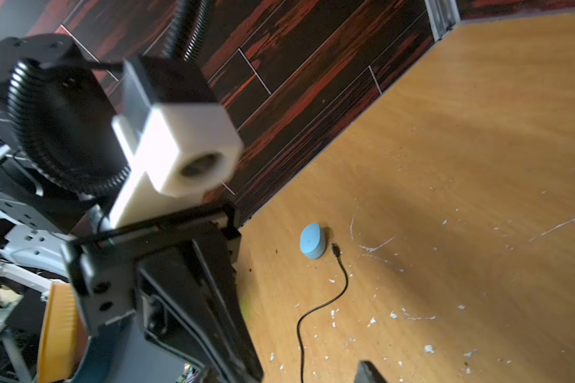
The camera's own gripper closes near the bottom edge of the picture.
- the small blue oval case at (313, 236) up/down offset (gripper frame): Down by 5 inches.
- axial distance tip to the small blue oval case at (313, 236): 13 inches.
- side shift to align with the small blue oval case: Right by 2 inches.
